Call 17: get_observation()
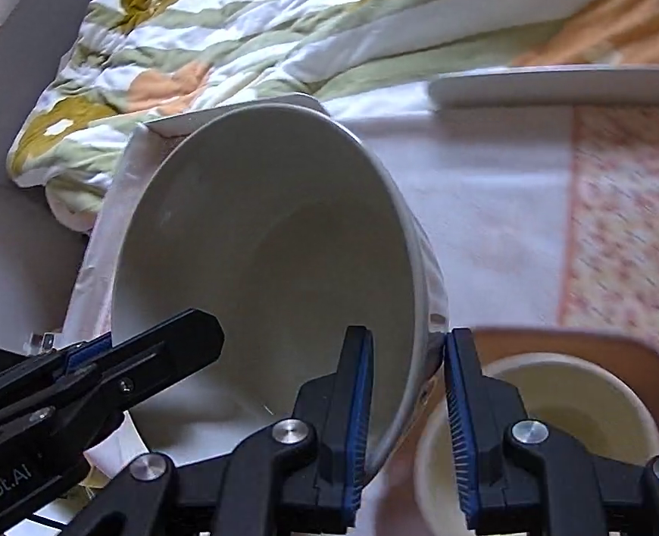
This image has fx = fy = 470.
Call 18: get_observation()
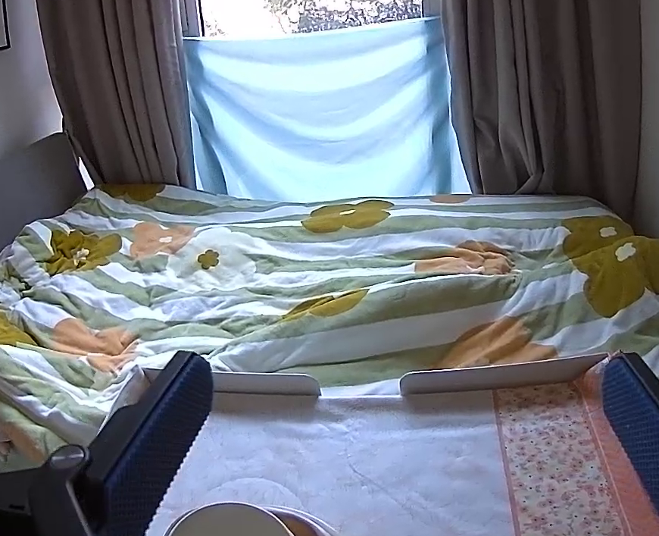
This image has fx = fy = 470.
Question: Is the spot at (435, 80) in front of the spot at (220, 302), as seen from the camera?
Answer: no

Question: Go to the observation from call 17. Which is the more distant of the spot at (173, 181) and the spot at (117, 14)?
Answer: the spot at (117, 14)

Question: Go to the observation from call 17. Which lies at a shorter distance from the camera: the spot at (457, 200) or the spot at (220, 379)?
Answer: the spot at (220, 379)

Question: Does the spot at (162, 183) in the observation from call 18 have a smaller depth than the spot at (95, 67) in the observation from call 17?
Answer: no

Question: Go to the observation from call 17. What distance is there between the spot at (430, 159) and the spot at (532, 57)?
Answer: about 33.8 centimetres

